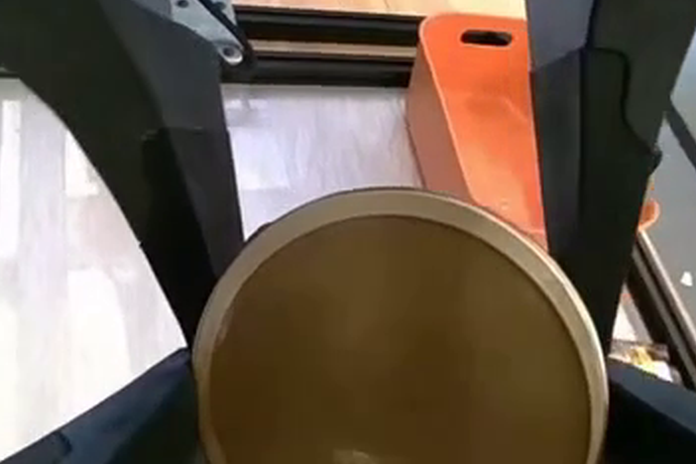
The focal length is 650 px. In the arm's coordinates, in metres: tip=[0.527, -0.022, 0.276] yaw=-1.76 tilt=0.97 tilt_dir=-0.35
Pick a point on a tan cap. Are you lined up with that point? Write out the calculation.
Tan cap: pixel (403, 391)
Spot straight below the gripper: (394, 372)
Offset right in the image ≈ -0.002 m
Offset up in the image ≈ -0.009 m
Image right, in the arm's axes = (cos(yaw), sin(yaw)) = (cos(-1.76), sin(-1.76)) = (-0.188, -0.982)
Image up, in the arm's axes = (-sin(yaw), cos(yaw)) = (0.982, -0.188)
Move = offset right · image right + offset up · image up = -0.002 · (-0.188, -0.982) + (-0.009) · (0.982, -0.188) = (-0.008, 0.004) m
New position = tip + move = (0.527, -0.022) + (-0.008, 0.004) = (0.519, -0.018) m
Distance to move = √((-0.008)² + 0.004²) = 0.009 m
Lined up (within 0.02 m)? 0.009 < 0.02, so yes
